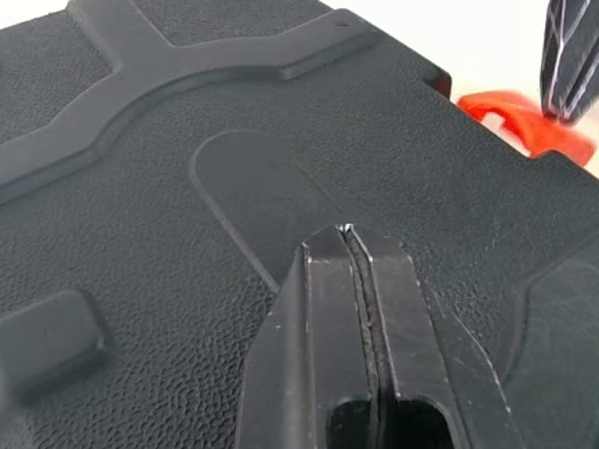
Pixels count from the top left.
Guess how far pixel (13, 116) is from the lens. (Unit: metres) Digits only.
0.148

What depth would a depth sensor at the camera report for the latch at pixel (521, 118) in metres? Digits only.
0.148

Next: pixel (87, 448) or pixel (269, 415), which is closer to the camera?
pixel (269, 415)

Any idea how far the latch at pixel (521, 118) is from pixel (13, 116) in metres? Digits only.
0.139

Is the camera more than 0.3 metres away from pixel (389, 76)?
no

